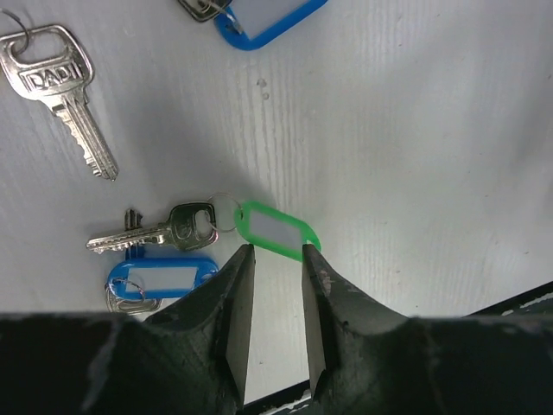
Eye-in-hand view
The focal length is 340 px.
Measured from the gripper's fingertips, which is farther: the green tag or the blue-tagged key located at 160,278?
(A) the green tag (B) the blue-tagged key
(B)
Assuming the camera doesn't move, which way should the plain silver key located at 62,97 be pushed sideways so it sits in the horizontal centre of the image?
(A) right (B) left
(A)
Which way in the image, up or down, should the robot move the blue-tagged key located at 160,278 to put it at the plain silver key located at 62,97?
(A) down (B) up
(B)
